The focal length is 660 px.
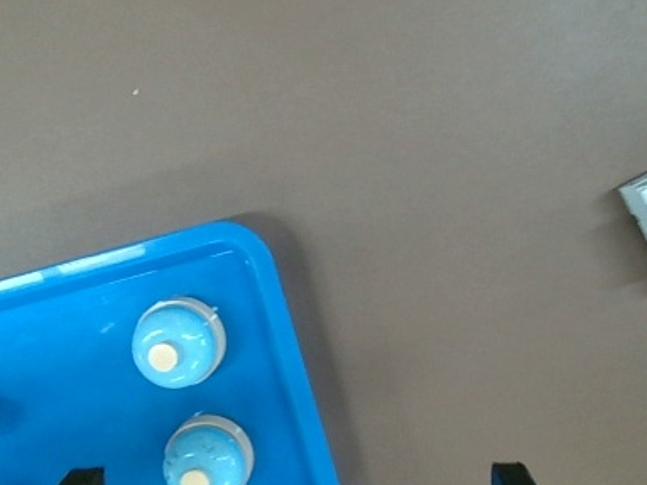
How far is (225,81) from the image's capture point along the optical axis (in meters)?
0.45

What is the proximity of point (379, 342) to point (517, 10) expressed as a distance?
0.24 meters

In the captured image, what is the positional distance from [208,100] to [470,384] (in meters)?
0.27

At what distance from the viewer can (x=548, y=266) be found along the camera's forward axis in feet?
1.46

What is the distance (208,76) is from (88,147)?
10.2 cm

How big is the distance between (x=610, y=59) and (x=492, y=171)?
0.10 m

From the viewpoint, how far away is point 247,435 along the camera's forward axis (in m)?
0.49

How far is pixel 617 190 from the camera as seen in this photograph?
432mm

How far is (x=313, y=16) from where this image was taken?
0.44 meters

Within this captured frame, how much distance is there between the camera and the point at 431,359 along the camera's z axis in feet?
1.52

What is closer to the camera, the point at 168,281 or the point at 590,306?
the point at 590,306

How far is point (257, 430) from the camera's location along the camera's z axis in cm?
48.6

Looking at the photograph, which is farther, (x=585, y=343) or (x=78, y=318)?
(x=78, y=318)

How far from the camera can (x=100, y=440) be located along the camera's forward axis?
0.50 m

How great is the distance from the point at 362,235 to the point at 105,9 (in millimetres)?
238

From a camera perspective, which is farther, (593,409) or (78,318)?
(78,318)

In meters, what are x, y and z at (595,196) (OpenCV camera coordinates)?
(0.184, -0.031, 0.435)

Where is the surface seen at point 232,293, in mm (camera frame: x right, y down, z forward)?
(-65, 36, 472)

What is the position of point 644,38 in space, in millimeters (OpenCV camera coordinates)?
(209, -133, 417)

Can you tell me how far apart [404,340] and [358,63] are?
7.69 inches

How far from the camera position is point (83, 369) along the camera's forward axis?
495 millimetres
